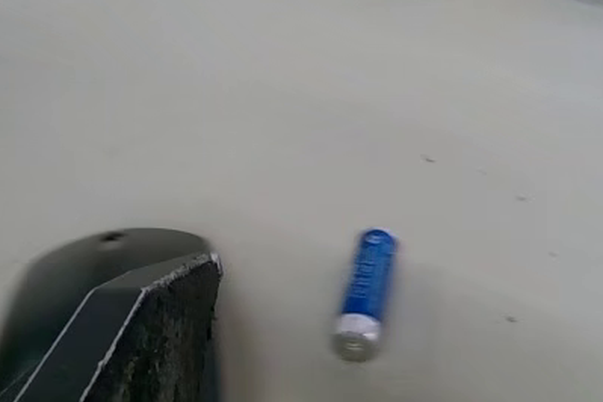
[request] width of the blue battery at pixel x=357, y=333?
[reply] about 0.013 m
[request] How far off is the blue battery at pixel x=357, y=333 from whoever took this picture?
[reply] about 0.176 m
